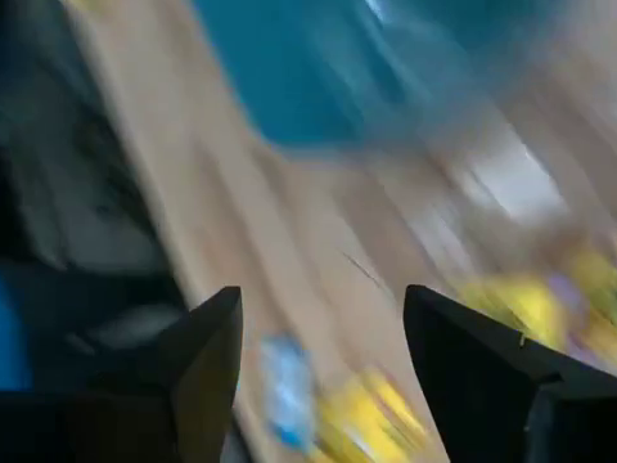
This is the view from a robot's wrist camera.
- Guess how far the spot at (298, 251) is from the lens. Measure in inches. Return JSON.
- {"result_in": 14.4}
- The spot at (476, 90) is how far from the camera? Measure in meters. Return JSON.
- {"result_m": 0.290}
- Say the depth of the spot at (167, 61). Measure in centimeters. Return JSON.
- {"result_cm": 45.3}
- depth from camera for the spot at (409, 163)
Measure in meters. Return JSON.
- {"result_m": 0.316}
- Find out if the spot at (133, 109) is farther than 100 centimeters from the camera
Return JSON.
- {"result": false}
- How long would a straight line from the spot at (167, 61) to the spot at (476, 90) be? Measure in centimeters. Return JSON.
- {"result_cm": 32.9}
